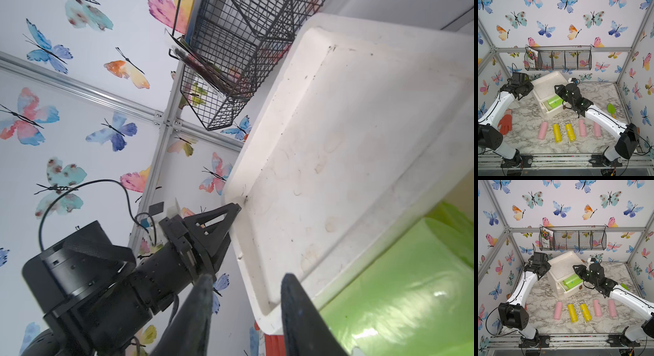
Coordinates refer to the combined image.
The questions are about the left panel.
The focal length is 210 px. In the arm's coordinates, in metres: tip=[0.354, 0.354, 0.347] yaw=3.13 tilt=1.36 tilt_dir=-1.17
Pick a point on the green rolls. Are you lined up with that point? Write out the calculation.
Green rolls: at (425, 289)
Where the gripper would land, going straight down: (379, 303)
Offset right in the image ≈ 0.027 m
Offset up in the image ≈ 0.003 m
Image right, in the arm's axes = (cos(yaw), sin(yaw)) = (cos(3.13), sin(3.13)) = (-1.000, 0.012)
Image up, in the arm's axes = (-sin(yaw), cos(yaw)) = (-0.012, -1.000)
Move = offset right · image right + offset up · image up = 0.027 · (-1.000, 0.012) + 0.003 · (-0.012, -1.000) = (-0.027, -0.003) m
Target = tip + move = (0.354, 0.354) + (-0.027, -0.003) = (0.327, 0.351) m
Length of the move = √((-0.027)² + (-0.003)²) = 0.027 m
Lined up (within 0.02 m)? 0.027 ≥ 0.02, so no
